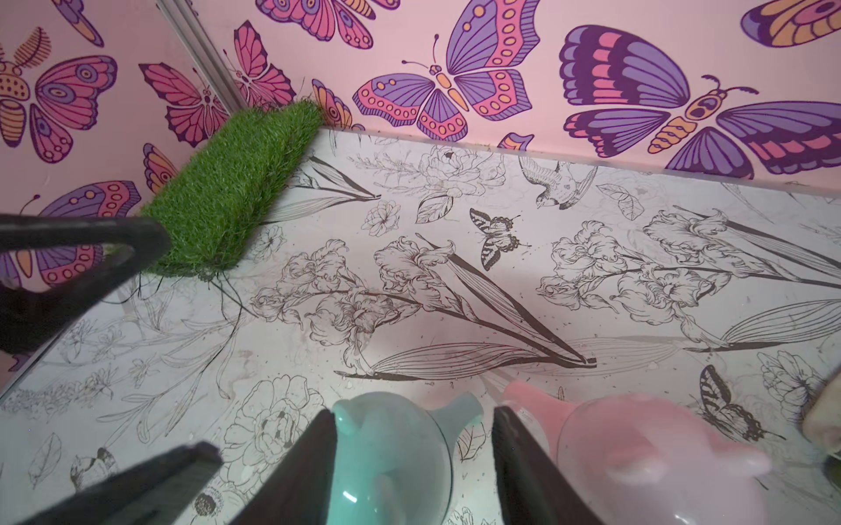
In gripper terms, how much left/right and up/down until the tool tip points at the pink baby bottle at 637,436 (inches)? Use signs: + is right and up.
[3.5, -0.9]
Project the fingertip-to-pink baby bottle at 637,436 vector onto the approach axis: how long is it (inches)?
0.5
